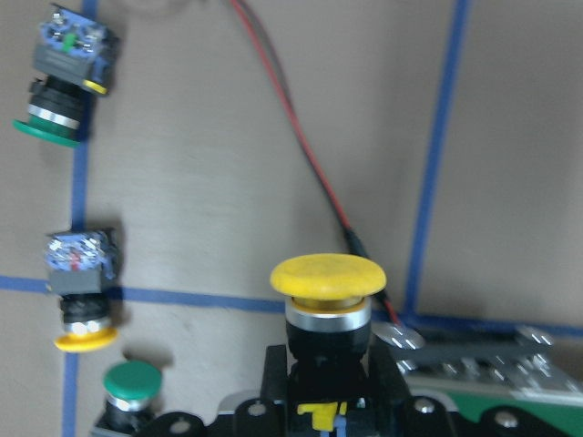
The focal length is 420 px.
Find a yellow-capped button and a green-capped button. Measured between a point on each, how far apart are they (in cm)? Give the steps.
Yellow-capped button: pixel (321, 277), depth ≈ 13.7 cm
Green-capped button: pixel (132, 380), depth ≈ 28.4 cm
Difference across the image ≈ 14.8 cm
Depth difference = 28.4 - 13.7 = 14.7 cm
Straight-line distance = sqrt(difference across the image^2 + depth difference^2) = sqrt(14.8^2 + 14.7^2) = 20.9 cm
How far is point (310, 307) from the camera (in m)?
0.14
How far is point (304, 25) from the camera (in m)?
0.28
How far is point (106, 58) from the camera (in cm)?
26.5
